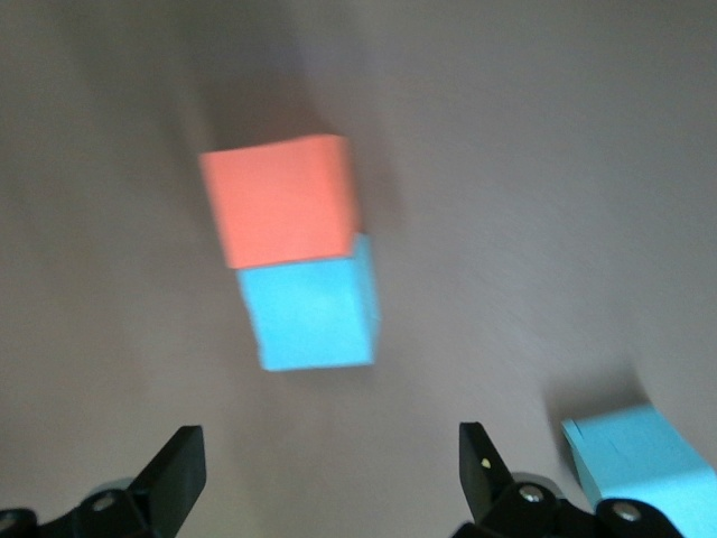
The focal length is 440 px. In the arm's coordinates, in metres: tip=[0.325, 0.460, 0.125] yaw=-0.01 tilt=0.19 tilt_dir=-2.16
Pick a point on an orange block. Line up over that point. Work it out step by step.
Orange block: pixel (282, 198)
Spot straight below the gripper: (352, 350)
Error right in the picture ≈ -0.034 m
Error up in the picture ≈ 0.078 m
Picture right, in the arm's axes = (cos(yaw), sin(yaw)) = (cos(-0.01), sin(-0.01)) = (1.000, -0.010)
Picture up, in the arm's axes = (-sin(yaw), cos(yaw)) = (0.010, 1.000)
Move = error right × picture right + error up × picture up = -0.034 × (1.000, -0.010) + 0.078 × (0.010, 1.000) = (-0.033, 0.078) m
Goal = tip + move = (0.325, 0.460) + (-0.033, 0.078) = (0.292, 0.538) m
Distance to move = √((-0.033)² + 0.078²) = 0.085 m
Lined up before the move (within 0.02 m)? 0.085 ≥ 0.02, so no
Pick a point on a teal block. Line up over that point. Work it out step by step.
Teal block: pixel (315, 316)
Spot straight below the gripper: (352, 350)
Error right in the picture ≈ -0.019 m
Error up in the picture ≈ 0.018 m
Picture right, in the arm's axes = (cos(yaw), sin(yaw)) = (cos(-0.01), sin(-0.01)) = (1.000, -0.010)
Picture up, in the arm's axes = (-sin(yaw), cos(yaw)) = (0.010, 1.000)
Move = error right × picture right + error up × picture up = -0.019 × (1.000, -0.010) + 0.018 × (0.010, 1.000) = (-0.019, 0.018) m
Goal = tip + move = (0.325, 0.460) + (-0.019, 0.018) = (0.306, 0.478) m
Distance to move = √((-0.019)² + 0.018²) = 0.026 m
Lined up before the move (within 0.02 m)? 0.026 ≥ 0.02, so no
